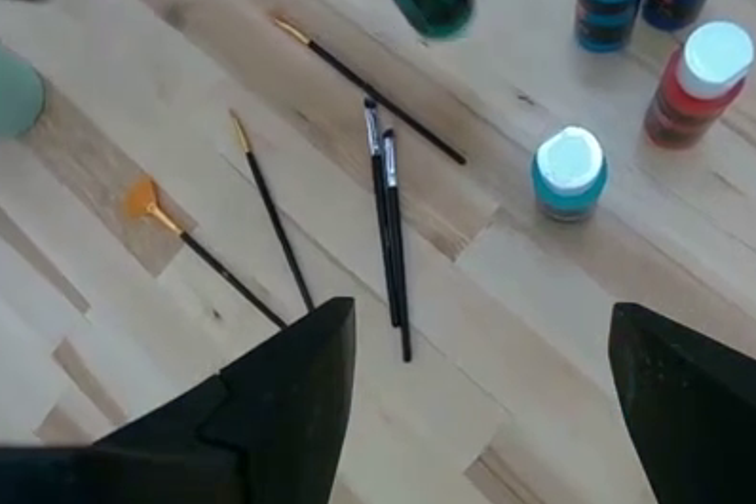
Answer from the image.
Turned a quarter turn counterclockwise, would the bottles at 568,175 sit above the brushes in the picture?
yes
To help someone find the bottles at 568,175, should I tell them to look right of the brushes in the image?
yes
